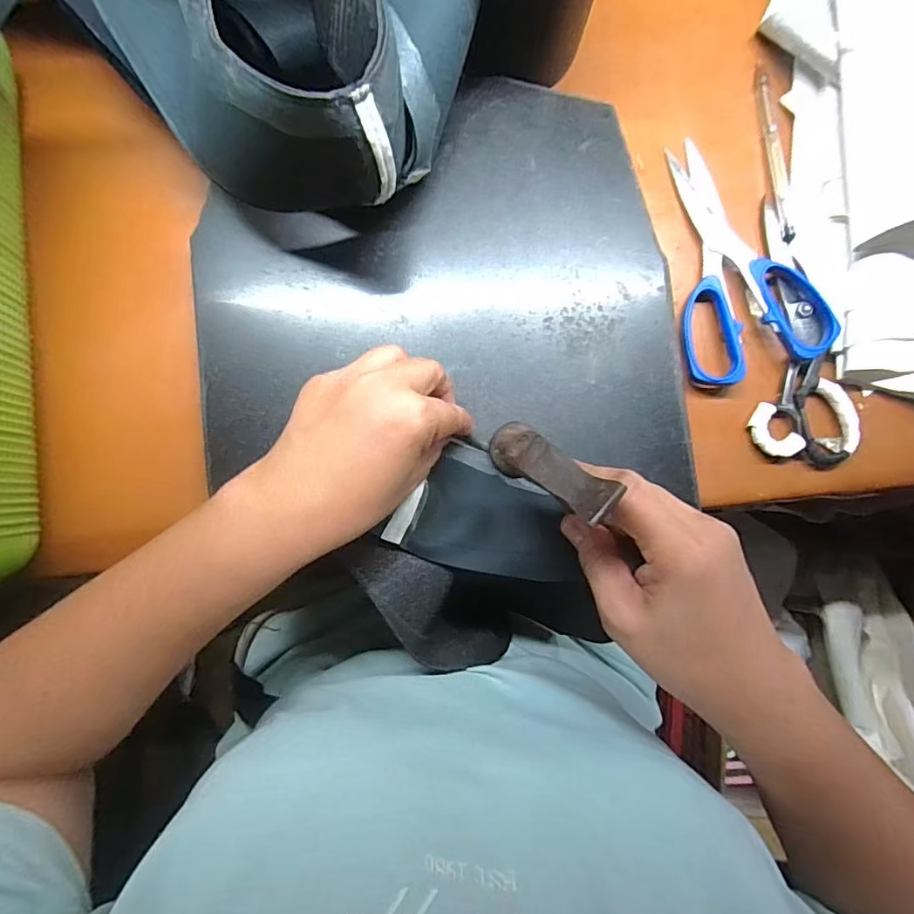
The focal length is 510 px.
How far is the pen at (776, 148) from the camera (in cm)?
36.9
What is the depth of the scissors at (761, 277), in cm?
35.6
